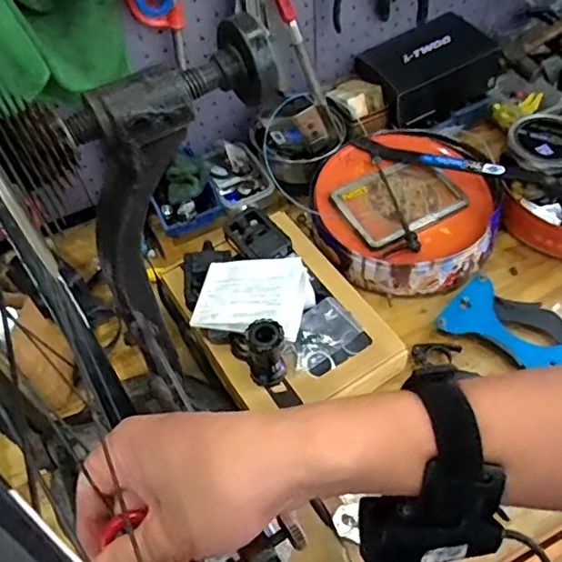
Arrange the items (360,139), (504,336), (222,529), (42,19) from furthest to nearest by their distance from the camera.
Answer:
(360,139) > (504,336) > (42,19) > (222,529)

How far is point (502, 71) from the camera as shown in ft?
3.45

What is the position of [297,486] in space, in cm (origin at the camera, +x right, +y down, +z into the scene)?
(0.7, 8.8, 24.2)

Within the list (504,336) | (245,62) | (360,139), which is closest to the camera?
(245,62)

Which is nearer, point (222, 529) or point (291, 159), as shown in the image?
point (222, 529)

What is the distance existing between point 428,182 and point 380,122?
173 mm

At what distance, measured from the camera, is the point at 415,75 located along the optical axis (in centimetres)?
102.4

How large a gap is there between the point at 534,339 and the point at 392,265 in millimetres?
232

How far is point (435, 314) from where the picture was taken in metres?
0.86

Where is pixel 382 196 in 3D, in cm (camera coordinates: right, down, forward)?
(15.9, -13.2, 89.4)

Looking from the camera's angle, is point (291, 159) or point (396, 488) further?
point (291, 159)

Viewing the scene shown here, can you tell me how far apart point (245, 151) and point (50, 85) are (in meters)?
0.39

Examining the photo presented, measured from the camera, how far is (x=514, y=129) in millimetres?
950

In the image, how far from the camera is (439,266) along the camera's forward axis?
0.83m

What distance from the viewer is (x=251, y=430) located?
256mm

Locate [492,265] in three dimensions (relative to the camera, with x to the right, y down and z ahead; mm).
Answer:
(345, -24, 928)

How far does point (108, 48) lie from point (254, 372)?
0.47m

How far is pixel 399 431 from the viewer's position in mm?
250

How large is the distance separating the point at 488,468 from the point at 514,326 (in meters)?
0.63

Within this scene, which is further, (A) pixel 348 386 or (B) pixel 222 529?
(A) pixel 348 386

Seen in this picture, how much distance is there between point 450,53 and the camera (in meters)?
1.01

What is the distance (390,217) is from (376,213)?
23 millimetres

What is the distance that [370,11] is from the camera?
0.97m
